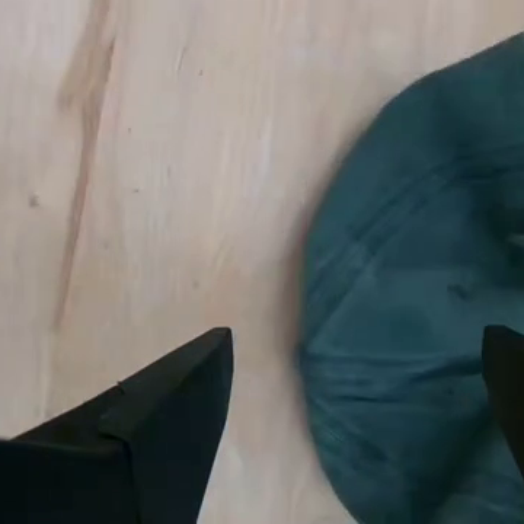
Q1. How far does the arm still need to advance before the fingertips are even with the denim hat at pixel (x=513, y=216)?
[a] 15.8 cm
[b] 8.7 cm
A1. [b]

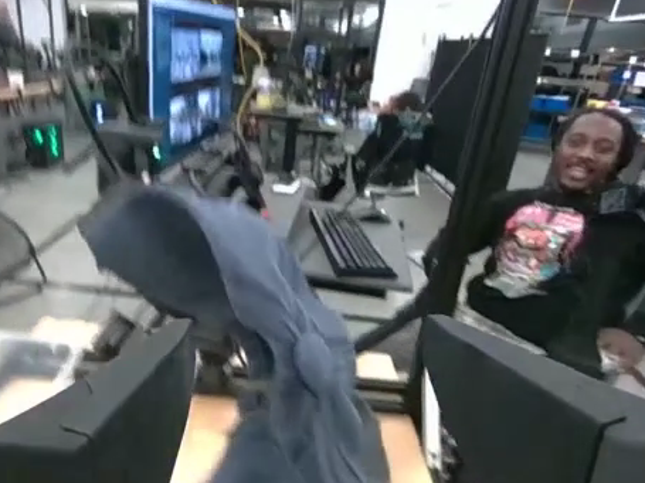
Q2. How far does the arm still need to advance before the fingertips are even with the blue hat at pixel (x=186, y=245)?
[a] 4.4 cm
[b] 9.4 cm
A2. [b]

